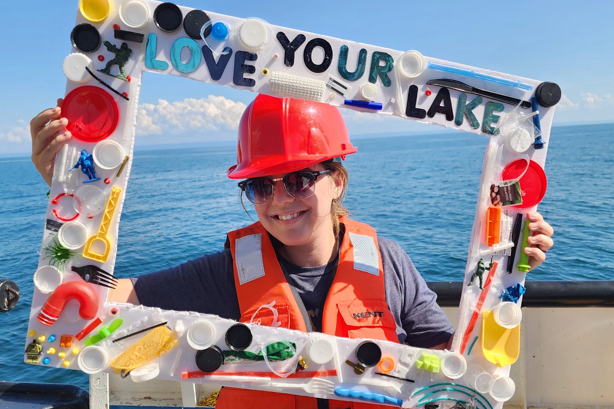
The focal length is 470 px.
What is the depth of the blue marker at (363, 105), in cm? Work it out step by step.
Opposite edges: (344, 100), (382, 107)
Actual span parallel to the image plane ≈ 6.0 cm
Span in pixels = sqrt((382 - 344)^2 + (107 - 100)^2) = 39 px
Depth = focal length * actual span / span in pixels = 470 * 6.0 / 39 = 72.3 cm
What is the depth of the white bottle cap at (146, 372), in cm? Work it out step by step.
Opposite edges: (130, 377), (159, 368)
Actual span parallel to the image plane ≈ 4.6 cm
Span in pixels = sqrt((159 - 130)^2 + (377 - 368)^2) = 30 px
Depth = focal length * actual span / span in pixels = 470 * 4.6 / 30 = 72.1 cm
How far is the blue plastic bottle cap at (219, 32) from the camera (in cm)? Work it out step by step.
Opposite edges: (219, 22), (219, 40)
Actual span parallel to the image plane ≈ 2.8 cm
Span in pixels = 40 - 22 = 18 px
Depth = focal length * actual span / span in pixels = 470 * 2.8 / 18 = 73.1 cm
